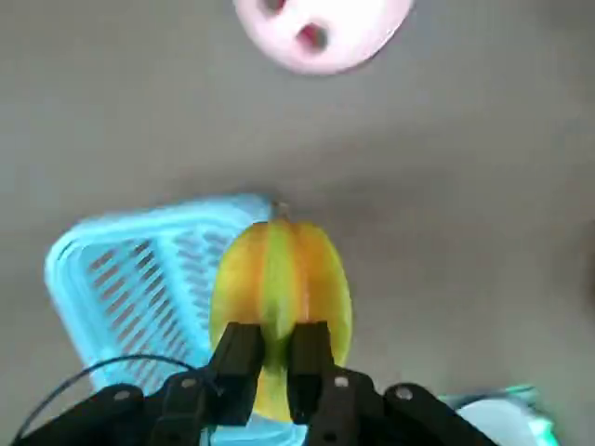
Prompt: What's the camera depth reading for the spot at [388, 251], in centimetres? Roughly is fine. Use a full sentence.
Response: Looking through the camera, the spot at [388, 251] is about 52 cm away.

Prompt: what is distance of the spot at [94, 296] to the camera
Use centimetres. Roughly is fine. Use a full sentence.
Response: The spot at [94, 296] appears at a camera distance of 40 cm.

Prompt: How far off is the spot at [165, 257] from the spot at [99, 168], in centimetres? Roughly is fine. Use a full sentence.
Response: The 3D distance between the spot at [99, 168] and the spot at [165, 257] comes to 15 cm.

